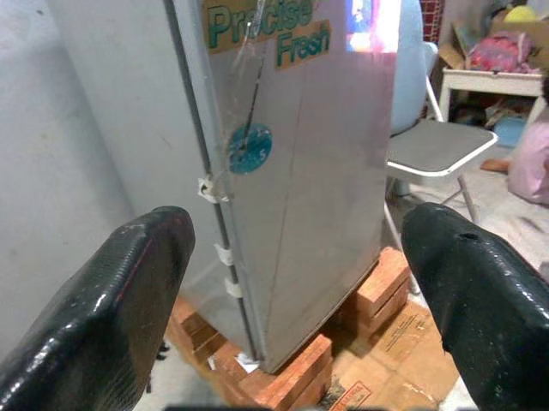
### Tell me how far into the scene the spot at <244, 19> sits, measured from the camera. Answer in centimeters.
38.5 centimeters.

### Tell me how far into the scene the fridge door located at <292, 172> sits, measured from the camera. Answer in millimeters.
539 millimeters.

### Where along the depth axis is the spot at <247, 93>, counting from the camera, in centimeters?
42.5 centimeters.

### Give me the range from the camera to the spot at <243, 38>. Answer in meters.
0.392 meters.

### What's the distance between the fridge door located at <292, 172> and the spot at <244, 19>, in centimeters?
22.6 centimeters.

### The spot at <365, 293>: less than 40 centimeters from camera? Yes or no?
No.

